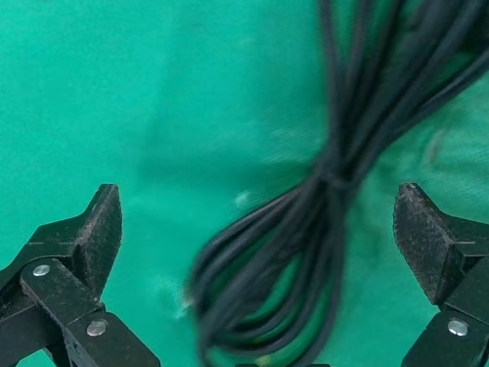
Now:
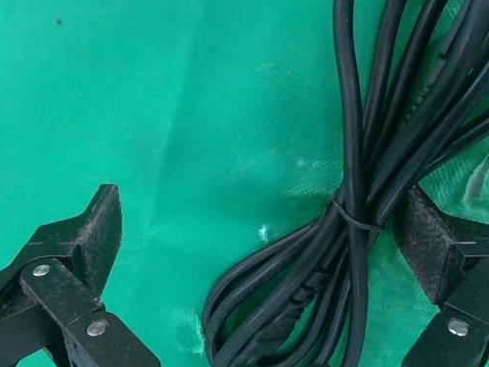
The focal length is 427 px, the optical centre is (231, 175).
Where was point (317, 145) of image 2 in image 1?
[292, 115]
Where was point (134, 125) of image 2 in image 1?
[119, 99]
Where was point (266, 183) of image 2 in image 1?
[245, 152]
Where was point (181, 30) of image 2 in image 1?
[166, 7]
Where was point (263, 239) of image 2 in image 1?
[242, 205]
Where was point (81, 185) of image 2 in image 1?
[67, 158]
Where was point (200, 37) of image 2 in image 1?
[184, 14]
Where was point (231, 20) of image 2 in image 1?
out of view
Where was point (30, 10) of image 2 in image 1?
out of view
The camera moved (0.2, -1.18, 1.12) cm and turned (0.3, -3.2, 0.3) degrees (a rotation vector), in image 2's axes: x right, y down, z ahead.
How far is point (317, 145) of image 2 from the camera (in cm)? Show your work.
Match in image 1: (292, 115)
Lens distortion: small
With the camera's turn undone = (292, 115) rotated by (-0.3, 3.2, -0.3) degrees = (316, 116)
Parallax in y = 116 − 145 = -29 px
Pixels from centre = 116 − 175 = -59 px
Depth = (focal length × move down − pixels from centre × move ahead) ÷ parallax = (427 × (-1.18) − (-59) × 1.12) ÷ (-29) = (-503.86 − (-66.08)) ÷ (-29) = -437.78 ÷ (-29) = 15.1 cm
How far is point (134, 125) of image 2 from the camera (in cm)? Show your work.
Match in image 1: (119, 99)
Lens distortion: small
With the camera's turn undone = (119, 99) rotated by (-0.3, 3.2, -0.3) degrees = (144, 103)
Parallax in y = 103 − 125 = -22 px
Pixels from centre = 103 − 175 = -72 px
Depth = (focal length × move down − pixels from centre × move ahead) ÷ parallax = (427 × (-1.18) − (-72) × 1.12) ÷ (-22) = (-503.86 − (-80.64)) ÷ (-22) = -423.22 ÷ (-22) = 19.2 cm
